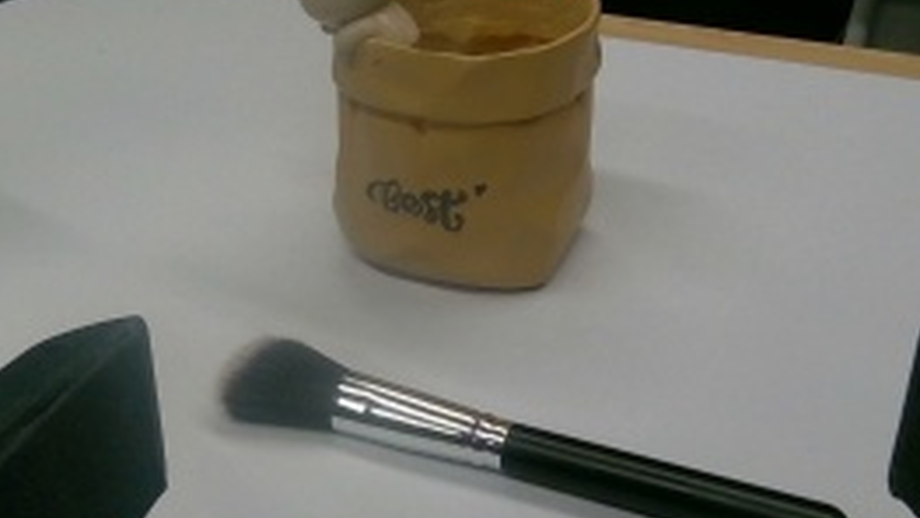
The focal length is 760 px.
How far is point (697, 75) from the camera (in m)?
0.37
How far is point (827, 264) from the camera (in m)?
0.24
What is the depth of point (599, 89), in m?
0.36
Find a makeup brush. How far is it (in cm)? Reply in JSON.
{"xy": [292, 390], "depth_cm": 19.3}
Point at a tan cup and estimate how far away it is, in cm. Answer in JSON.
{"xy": [466, 106], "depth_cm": 19.8}
